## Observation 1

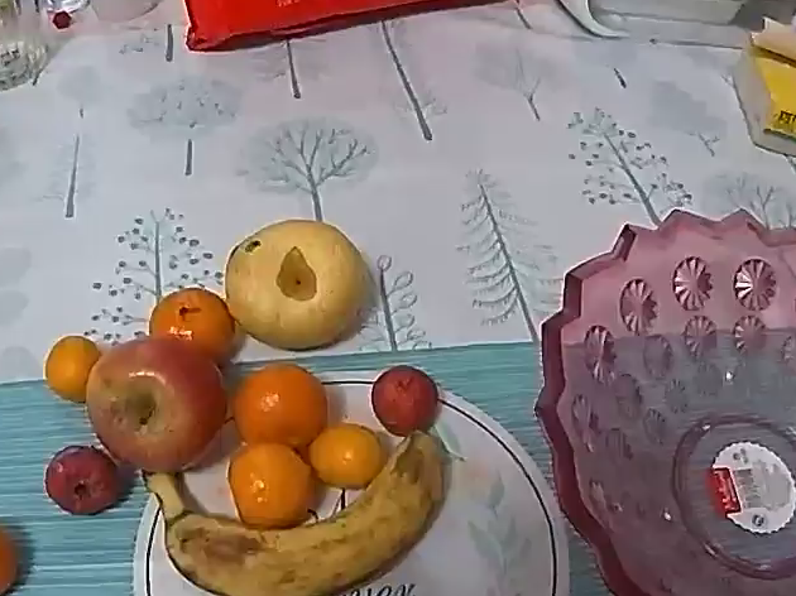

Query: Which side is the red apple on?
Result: left
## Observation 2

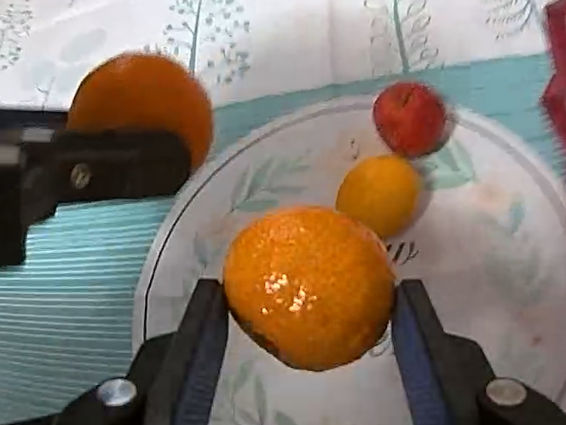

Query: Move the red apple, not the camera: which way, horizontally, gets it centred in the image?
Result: left
